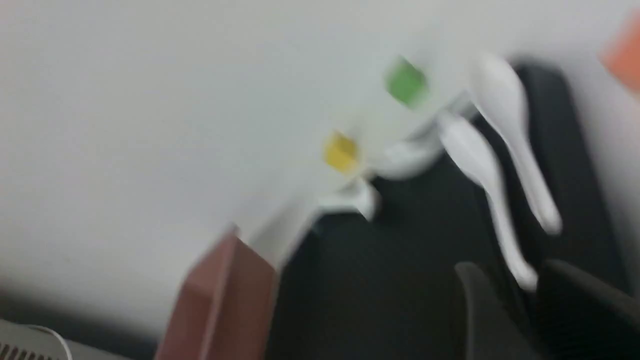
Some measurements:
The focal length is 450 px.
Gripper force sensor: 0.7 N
Now determine: pixel x=552, y=240 or pixel x=310, y=177, which is farther from the camera? Answer: pixel x=310, y=177
Between the tray at x=390, y=280 and pixel x=154, y=97, what's closest to the camera? Answer: tray at x=390, y=280
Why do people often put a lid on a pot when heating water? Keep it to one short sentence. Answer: A lid traps heat so the water boils faster.
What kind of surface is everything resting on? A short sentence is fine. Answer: The things are on a plain, pale surface, with some of them on a flat black object.
Estimate how far from the lens pixel x=221, y=73 is. I need it in cm. Answer: 65.4
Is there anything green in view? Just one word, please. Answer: Yes
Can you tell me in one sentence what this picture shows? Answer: It is a blurry, tilted view of white spoon-shaped utensils on a flat black object, with small green and yellow blocks and a reddish box nearby.
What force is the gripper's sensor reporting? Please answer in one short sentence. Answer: The gripper's force sensor reads 0.7 N.
